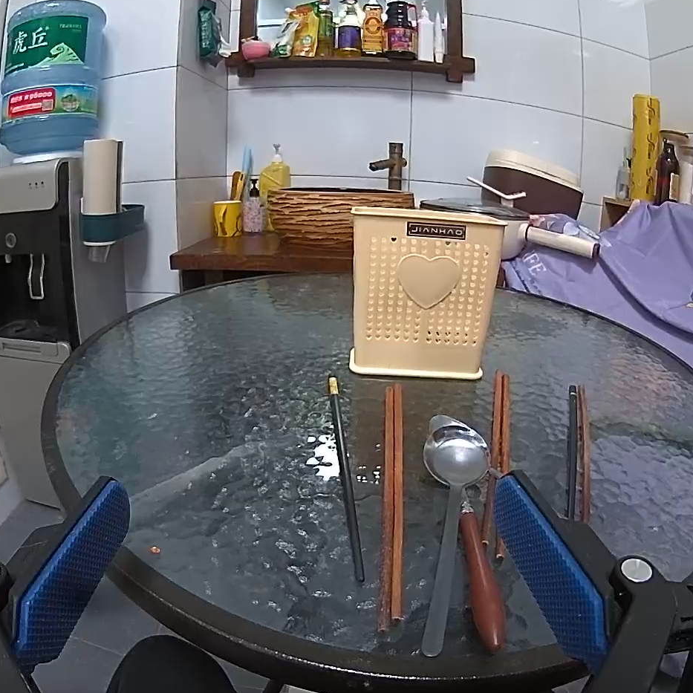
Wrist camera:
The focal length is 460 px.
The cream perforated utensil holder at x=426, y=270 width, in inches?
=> 5.2 inches
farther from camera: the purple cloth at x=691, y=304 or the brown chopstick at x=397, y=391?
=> the purple cloth
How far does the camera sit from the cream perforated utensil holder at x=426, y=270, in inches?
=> 15.7 inches
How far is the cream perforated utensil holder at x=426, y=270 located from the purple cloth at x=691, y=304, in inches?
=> 30.5 inches
